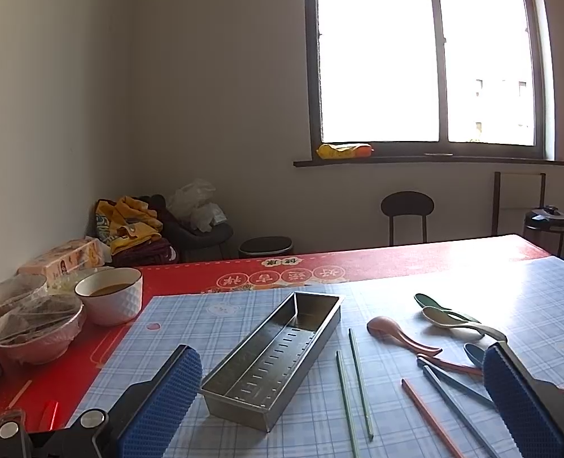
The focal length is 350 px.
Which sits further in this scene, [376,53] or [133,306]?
[376,53]

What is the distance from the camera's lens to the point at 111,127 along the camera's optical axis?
4.296 feet

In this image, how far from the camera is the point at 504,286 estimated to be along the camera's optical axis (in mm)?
586

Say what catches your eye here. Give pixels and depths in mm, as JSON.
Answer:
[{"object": "green spoon", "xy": [432, 303], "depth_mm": 545}, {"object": "empty grey metal tray", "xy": [274, 356], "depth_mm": 473}, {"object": "pink chopstick", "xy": [455, 449], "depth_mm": 255}, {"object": "pink spoon", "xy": [398, 334], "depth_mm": 473}, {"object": "beige spoon", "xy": [460, 322], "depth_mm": 471}, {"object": "red tablecloth", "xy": [90, 347], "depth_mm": 520}]

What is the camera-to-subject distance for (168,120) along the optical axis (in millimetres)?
1521

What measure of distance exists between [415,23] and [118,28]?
147.7 centimetres

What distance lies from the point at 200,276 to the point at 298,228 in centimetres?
85.6

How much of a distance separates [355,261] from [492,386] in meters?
0.74

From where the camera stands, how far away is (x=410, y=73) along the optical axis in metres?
1.58

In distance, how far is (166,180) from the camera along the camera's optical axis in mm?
1577

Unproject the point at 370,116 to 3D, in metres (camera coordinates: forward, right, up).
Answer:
(1.645, 0.430, 0.571)

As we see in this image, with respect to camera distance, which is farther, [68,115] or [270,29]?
[270,29]

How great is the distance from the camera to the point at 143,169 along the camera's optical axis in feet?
5.14

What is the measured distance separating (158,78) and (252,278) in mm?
1210

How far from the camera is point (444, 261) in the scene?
0.76 metres

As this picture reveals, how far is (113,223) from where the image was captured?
45.37 inches

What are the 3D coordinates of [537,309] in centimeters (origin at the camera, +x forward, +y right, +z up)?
(47.9, 44.3, -14.0)

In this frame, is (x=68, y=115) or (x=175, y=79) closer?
(x=68, y=115)
